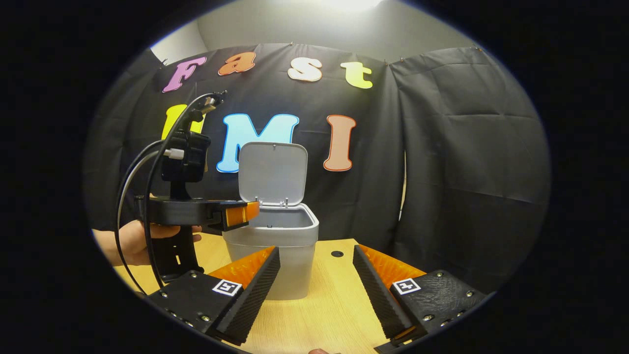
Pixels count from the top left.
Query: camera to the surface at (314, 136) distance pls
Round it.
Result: Roughly 67 cm
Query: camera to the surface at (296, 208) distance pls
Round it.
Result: Roughly 45 cm
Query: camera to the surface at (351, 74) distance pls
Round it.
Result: Roughly 68 cm
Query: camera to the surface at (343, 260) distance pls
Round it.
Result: Roughly 54 cm
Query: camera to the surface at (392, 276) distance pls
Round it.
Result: Roughly 8 cm
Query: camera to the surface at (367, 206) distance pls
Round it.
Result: Roughly 80 cm
